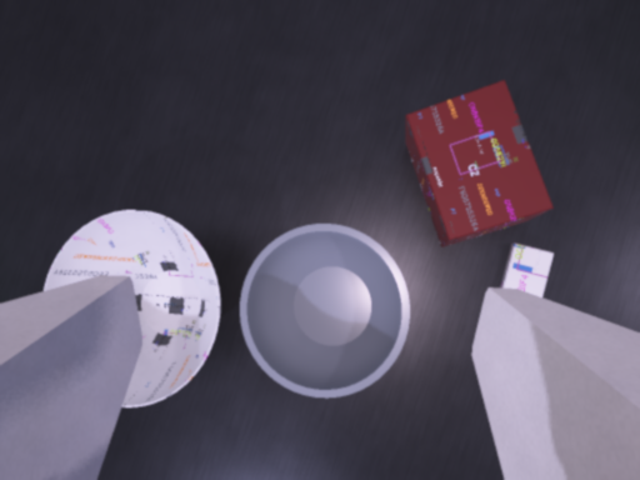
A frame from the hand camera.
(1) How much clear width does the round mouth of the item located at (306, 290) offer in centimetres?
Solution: 10.1cm
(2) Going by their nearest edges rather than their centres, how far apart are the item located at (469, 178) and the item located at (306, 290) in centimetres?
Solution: 3.4cm
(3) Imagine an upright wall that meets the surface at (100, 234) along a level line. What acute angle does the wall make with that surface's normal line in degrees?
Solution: 63 deg
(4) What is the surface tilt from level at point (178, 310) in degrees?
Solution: 0 deg
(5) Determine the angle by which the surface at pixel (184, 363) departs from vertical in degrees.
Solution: 34 deg
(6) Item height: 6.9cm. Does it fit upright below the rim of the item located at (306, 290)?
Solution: No
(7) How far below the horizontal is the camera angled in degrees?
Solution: 79 deg
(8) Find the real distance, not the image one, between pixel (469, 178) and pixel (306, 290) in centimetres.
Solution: 14.0cm
